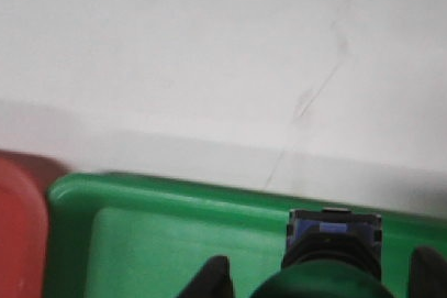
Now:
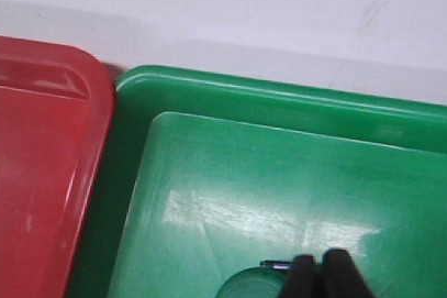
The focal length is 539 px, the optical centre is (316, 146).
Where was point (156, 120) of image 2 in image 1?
[95, 218]
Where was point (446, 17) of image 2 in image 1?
[382, 105]
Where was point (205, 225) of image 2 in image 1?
out of view
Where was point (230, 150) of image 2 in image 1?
[171, 247]
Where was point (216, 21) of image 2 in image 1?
[148, 110]
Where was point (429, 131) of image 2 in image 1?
hidden
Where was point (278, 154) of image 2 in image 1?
[219, 251]
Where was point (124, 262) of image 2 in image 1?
out of view
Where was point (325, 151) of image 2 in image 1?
[265, 248]
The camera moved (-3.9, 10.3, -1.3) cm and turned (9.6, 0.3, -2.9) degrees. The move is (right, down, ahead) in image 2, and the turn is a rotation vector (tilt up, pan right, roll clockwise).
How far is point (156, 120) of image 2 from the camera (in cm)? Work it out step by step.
Same point in image 1: (95, 218)
Lens distortion: small
Without the rotation = (95, 218) rotated by (-9.6, -0.3, 2.9) degrees = (78, 301)
Parallax in y = 301 - 120 = 181 px
Pixels from centre = 301 - 146 = 155 px
Depth = (focal length * move down - pixels from centre * move ahead) / parallax = (539 * 10.3 - 155 * (-1.3)) / 181 = (5551.7 - (-201.5)) / 181 = 5753.2 / 181 = 31.8 cm
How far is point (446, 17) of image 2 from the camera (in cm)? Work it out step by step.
Same point in image 1: (382, 105)
Lens distortion: small
Without the rotation = (382, 105) rotated by (-9.6, -0.3, 2.9) degrees = (379, 199)
Parallax in y = 199 - 17 = 182 px
Pixels from centre = 199 - 146 = 53 px
Depth = (focal length * move down - pixels from centre * move ahead) / parallax = (539 * 10.3 - 53 * (-1.3)) / 182 = (5551.7 - (-68.9)) / 182 = 5620.6 / 182 = 30.9 cm
